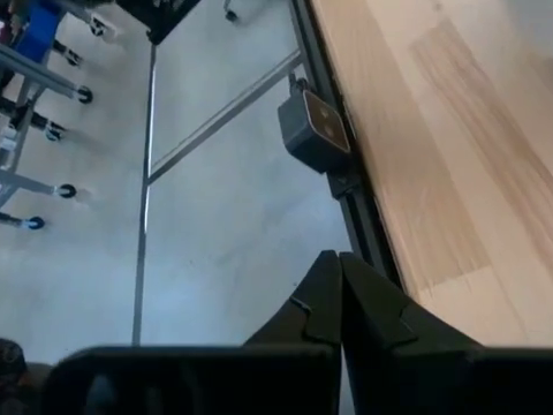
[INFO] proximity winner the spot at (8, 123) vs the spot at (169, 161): the spot at (169, 161)
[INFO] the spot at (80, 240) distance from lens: 2.78 m
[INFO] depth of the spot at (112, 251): 2.40 m
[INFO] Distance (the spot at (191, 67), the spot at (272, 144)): 1.18 m
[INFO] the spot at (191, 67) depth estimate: 2.53 m
